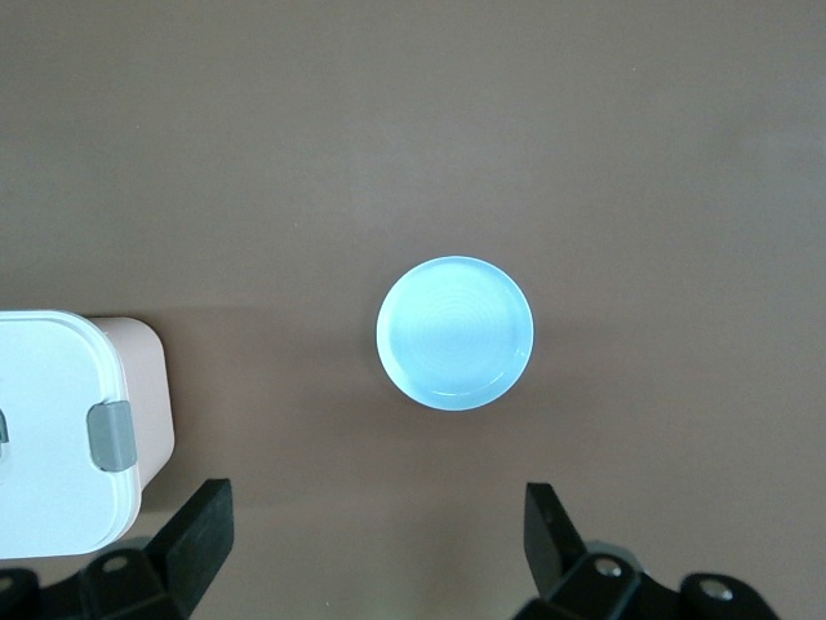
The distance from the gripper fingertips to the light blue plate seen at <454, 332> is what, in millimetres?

442

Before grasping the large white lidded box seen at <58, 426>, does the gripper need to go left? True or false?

true

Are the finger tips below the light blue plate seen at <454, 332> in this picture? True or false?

true

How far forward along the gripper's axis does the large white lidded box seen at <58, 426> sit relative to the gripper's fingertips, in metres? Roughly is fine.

0.29

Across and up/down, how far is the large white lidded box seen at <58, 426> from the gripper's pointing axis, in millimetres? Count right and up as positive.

[-317, -80]

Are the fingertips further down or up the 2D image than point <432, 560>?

up

